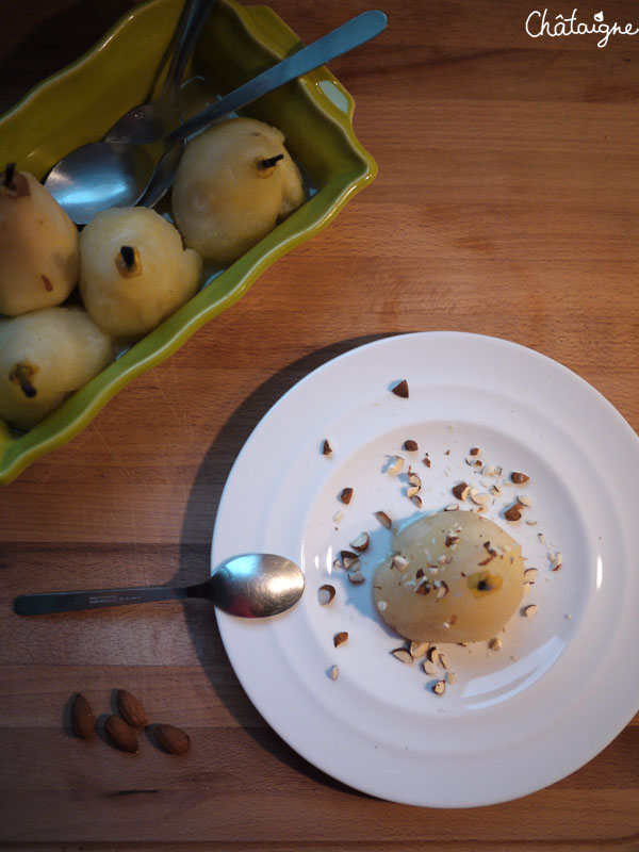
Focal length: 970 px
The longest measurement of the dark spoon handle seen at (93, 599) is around 9.9 cm.
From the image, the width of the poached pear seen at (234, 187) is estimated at 6.5 cm.
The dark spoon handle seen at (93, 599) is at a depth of 54.8 cm.
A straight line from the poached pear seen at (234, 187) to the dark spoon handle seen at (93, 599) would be 24.1 cm long.
